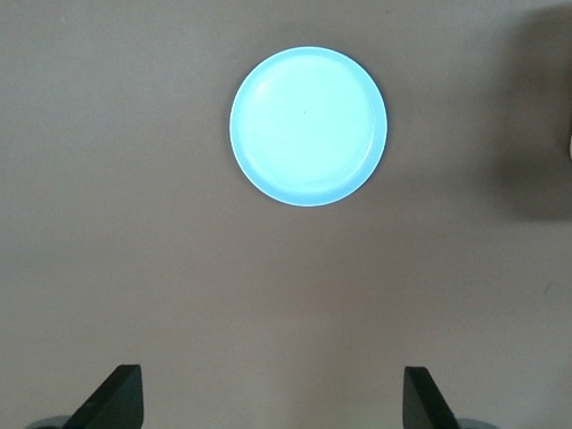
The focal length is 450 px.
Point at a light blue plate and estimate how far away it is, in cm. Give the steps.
Location: (308, 112)
Edge pixels: (308, 47), (308, 205)
Size in the image = 205 − 47 = 158 px
Actual size ≈ 18.5 cm
Distance = focal length × actual size ÷ size in the image = 450 × 18.5 ÷ 158 = 52.7 cm
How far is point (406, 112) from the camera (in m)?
0.535
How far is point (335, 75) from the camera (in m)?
0.515
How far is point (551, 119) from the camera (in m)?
0.537
